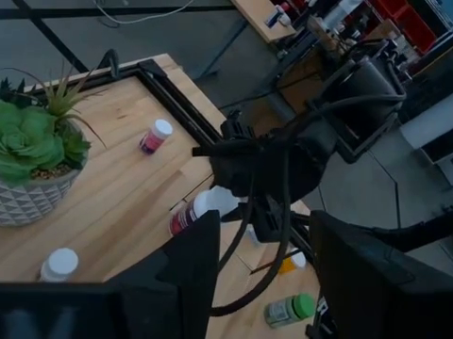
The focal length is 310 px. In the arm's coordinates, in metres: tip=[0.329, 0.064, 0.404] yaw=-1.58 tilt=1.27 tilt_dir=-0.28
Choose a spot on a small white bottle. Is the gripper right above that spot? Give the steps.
Small white bottle: at (60, 265)
Spot straight below the gripper: below the image
Gap right in the image ≈ -0.015 m
Gap up in the image ≈ 0.126 m
Image right, in the arm's axes = (cos(yaw), sin(yaw)) = (cos(-1.58), sin(-1.58)) = (-0.009, -1.000)
Image up, in the arm's axes = (-sin(yaw), cos(yaw)) = (1.000, -0.009)
Move = gap right · image right + gap up · image up = -0.015 · (-0.009, -1.000) + 0.126 · (1.000, -0.009) = (0.126, 0.014) m
Goal = tip + move = (0.329, 0.064) + (0.126, 0.014) = (0.455, 0.078) m
Length of the move = √(0.126² + 0.014²) = 0.127 m
Lined up (within 0.02 m)? 0.127 ≥ 0.02, so no
